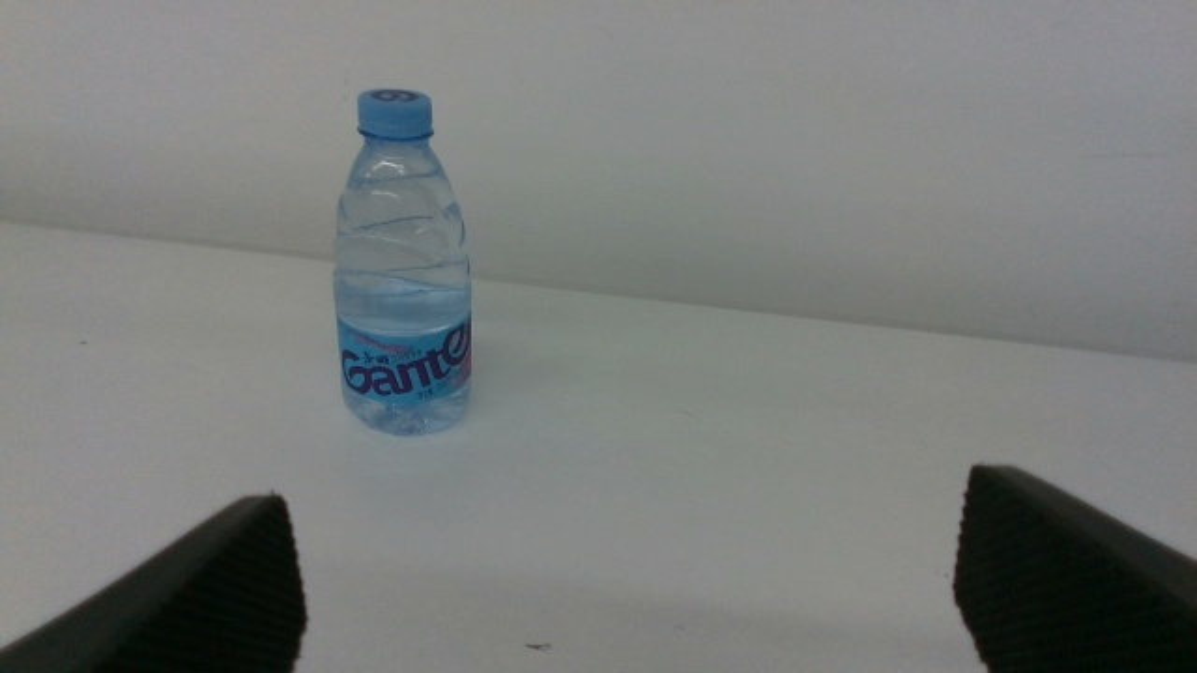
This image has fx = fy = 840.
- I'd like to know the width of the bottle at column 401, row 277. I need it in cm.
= 6.0
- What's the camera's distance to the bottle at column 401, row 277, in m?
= 0.384
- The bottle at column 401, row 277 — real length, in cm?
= 16.3
